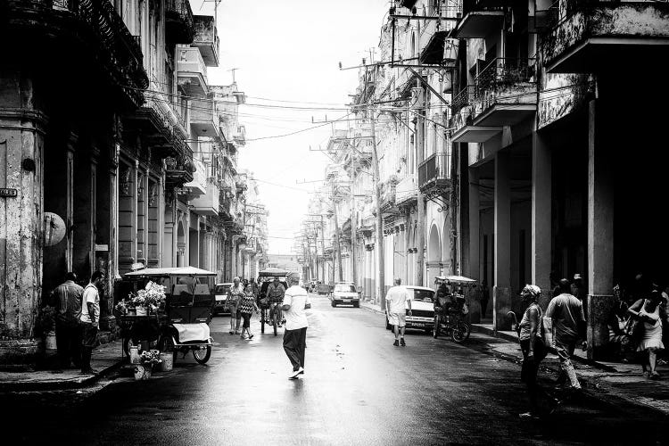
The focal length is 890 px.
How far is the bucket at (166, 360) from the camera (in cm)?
1603.1
